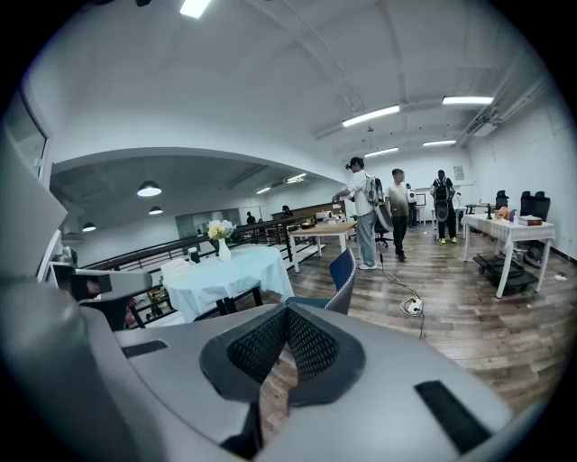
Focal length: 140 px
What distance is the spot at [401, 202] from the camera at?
approx. 2.054 meters
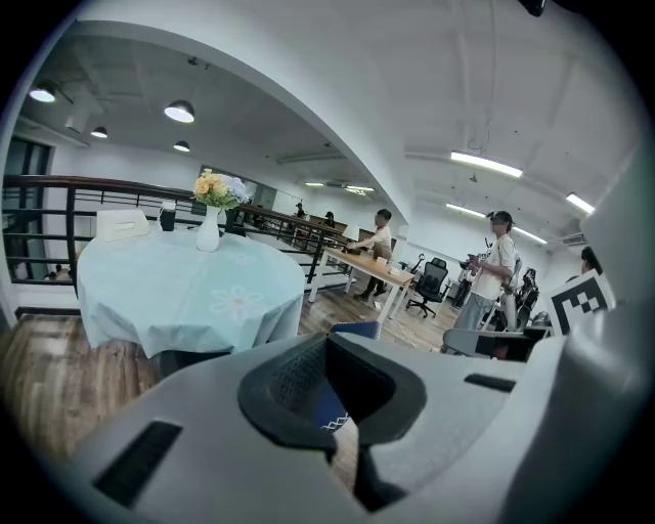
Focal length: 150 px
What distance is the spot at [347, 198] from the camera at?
approx. 6.010 meters
